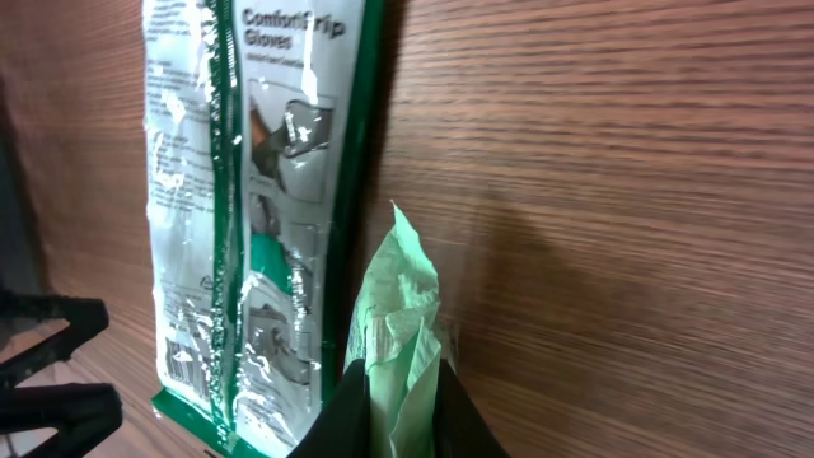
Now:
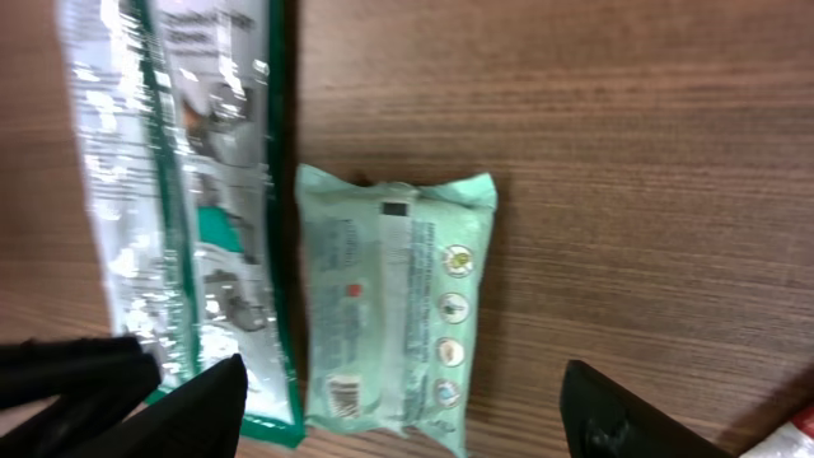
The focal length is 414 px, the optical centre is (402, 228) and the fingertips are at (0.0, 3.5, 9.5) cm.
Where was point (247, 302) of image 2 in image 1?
[293, 350]
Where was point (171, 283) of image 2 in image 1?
[217, 306]
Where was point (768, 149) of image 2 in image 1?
out of view
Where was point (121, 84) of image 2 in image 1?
[193, 85]
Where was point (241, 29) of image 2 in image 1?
[326, 36]
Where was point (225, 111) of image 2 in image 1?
[297, 132]
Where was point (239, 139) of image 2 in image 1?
[308, 167]
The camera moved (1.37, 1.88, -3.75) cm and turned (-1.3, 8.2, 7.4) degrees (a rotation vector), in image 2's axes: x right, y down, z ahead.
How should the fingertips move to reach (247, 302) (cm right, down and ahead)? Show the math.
Match in image 1: (293, 350)
Lens distortion: small
Without the rotation = (293, 350) rotated by (1.3, -8.2, -7.4) degrees = (245, 363)
Disparity in y = 363 - 302 = 61 px
Pixels from centre = 363 - 228 = 135 px
Depth = (focal length × move down - pixels from centre × move ahead) / disparity = (414 × 1.88 - 135 × (-3.75)) / 61 = (778.32 - (-506.25)) / 61 = 1284.57 / 61 = 21.1 cm
Right of the camera = (x - centre x) × depth / focal length = (247 - 402) × 21.1 / 414 = -7.9 cm
Down from the camera = (y - centre y) × depth / focal length = (302 - 228) × 21.1 / 414 = 3.8 cm
Offset = (right, down, depth) - fingertips = (-7.9, 3.8, 21.1) - (0.0, 3.5, 9.5) = (-7.9, 0.3, 11.6) cm
Between the fingers? no
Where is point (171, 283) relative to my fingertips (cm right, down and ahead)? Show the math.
Match in image 1: (217, 306)
Lens distortion: small
Without the rotation = (217, 306) rotated by (1.3, -8.2, -7.4) degrees = (154, 331)
Disparity in y = 331 - 283 = 48 px
Pixels from centre = 331 - 228 = 103 px
Depth = (focal length × move down - pixels from centre × move ahead) / disparity = (414 × 1.88 - 103 × (-3.75)) / 48 = (778.32 - (-386.25)) / 48 = 1164.57 / 48 = 24.3 cm
Right of the camera ≈ -13.8 cm
Down from the camera ≈ 3.2 cm
Offset = (right, down, depth) - fingertips = (-13.8, 3.2, 24.3) - (0.0, 3.5, 9.5) = (-13.8, -0.3, 14.8) cm
Between the fingers? no
